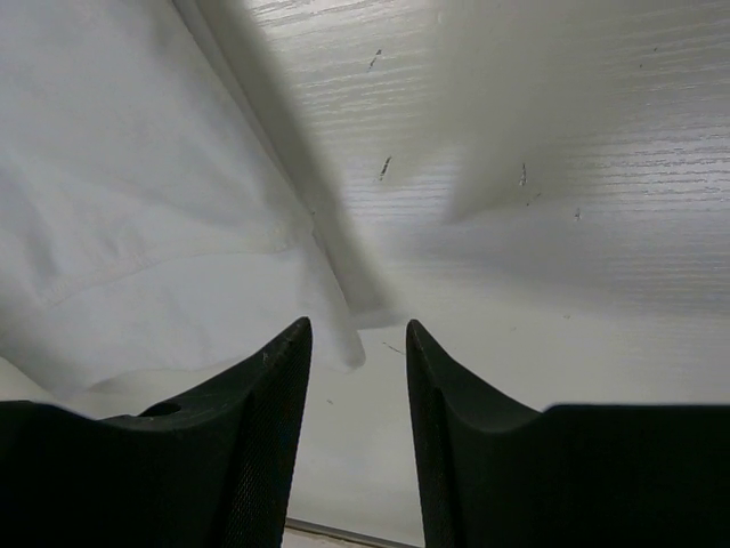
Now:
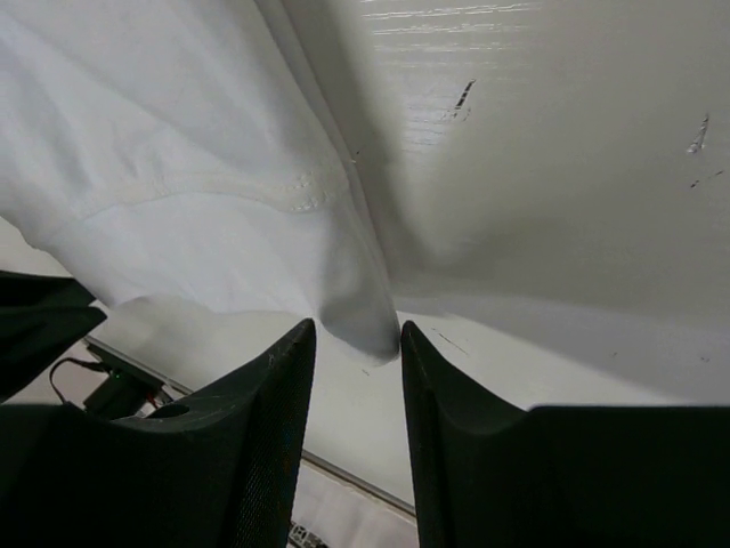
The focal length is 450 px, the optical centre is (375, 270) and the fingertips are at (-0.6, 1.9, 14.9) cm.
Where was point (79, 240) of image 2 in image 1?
[39, 332]
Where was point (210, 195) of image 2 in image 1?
[191, 258]
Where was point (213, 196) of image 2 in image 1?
[194, 258]
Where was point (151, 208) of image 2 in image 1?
[127, 282]
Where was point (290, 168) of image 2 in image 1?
[270, 218]
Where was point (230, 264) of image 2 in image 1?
[206, 322]
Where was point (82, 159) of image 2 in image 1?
[54, 250]
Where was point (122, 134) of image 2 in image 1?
[106, 220]
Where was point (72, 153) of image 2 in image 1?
[44, 246]
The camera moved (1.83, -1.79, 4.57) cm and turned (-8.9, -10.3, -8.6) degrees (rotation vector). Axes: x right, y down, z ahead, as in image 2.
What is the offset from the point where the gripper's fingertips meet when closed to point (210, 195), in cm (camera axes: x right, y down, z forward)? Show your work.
Match in image 1: (191, 258)
Lens distortion: small
With the camera's turn undone = (191, 258) rotated by (8.9, 10.3, 8.6) degrees = (286, 169)
Parallax in x = 286 - 210 = 76 px
Pixels from centre = 286 - 375 = -89 px
Depth = (focal length * move right - pixels from centre * move ahead) / parallax = (450 * 1.83 - (-89) * 4.57) / 76 = (823.5 - (-406.73)) / 76 = 1230.23 / 76 = 16.2 cm
Right of the camera = (x - centre x) * depth / focal length = (210 - 375) * 16.2 / 450 = -5.9 cm
Down from the camera = (y - centre y) * depth / focal length = (195 - 270) * 16.2 / 450 = -2.7 cm
From the fingertips = (right, down, depth) - fingertips = (-5.9, -2.7, 16.2) - (-0.6, 1.9, 14.9) = (-5.3, -4.6, 1.3) cm
Between the fingers? no
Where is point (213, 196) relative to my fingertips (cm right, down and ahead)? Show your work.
Match in image 1: (194, 258)
Lens distortion: small
With the camera's turn undone = (194, 258) rotated by (8.9, 10.3, 8.6) degrees = (289, 169)
Parallax in x = 289 - 213 = 76 px
Pixels from centre = 289 - 375 = -86 px
Depth = (focal length * move right - pixels from centre * move ahead) / parallax = (450 * 1.83 - (-86) * 4.57) / 76 = (823.5 - (-393.02)) / 76 = 1216.52 / 76 = 16.0 cm
Right of the camera = (x - centre x) * depth / focal length = (213 - 375) * 16.0 / 450 = -5.8 cm
Down from the camera = (y - centre y) * depth / focal length = (196 - 270) * 16.0 / 450 = -2.6 cm
From the fingertips = (right, down, depth) - fingertips = (-5.8, -2.6, 16.0) - (-0.6, 1.9, 14.9) = (-5.2, -4.5, 1.1) cm
Between the fingers? no
